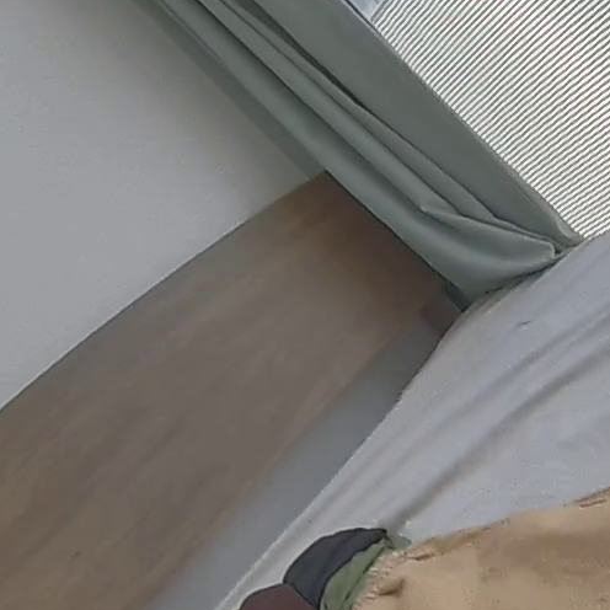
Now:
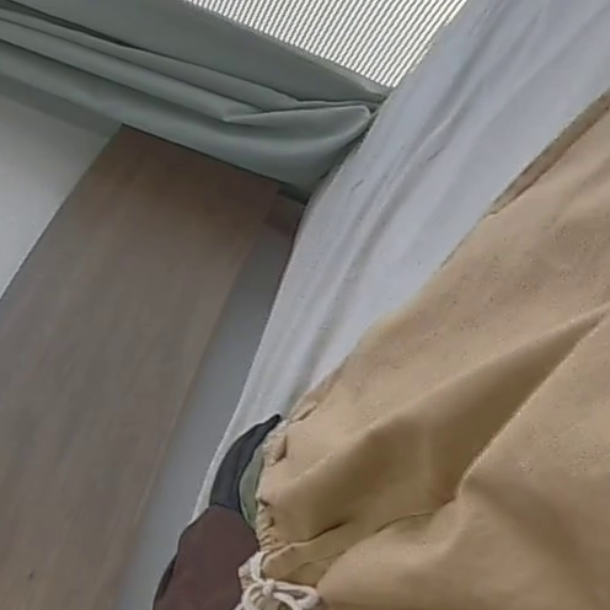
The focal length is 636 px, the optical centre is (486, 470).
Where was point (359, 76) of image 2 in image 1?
[555, 214]
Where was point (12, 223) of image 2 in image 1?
[192, 219]
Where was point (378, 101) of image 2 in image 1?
[566, 246]
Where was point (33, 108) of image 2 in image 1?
[251, 121]
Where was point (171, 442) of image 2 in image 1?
[257, 484]
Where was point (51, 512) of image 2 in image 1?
[121, 502]
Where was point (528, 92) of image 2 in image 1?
out of view
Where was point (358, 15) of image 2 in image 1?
[576, 160]
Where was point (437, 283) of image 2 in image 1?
out of view
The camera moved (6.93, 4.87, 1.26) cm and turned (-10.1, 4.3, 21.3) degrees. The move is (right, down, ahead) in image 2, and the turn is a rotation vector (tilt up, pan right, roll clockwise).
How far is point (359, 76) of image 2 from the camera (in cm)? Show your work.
Match in image 1: (555, 214)
Lens distortion: too large to triangulate
Depth by eye ≈ 115.8 cm
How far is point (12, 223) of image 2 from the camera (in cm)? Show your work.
Match in image 1: (192, 219)
Lens distortion: too large to triangulate
Depth by eye ≈ 102.3 cm
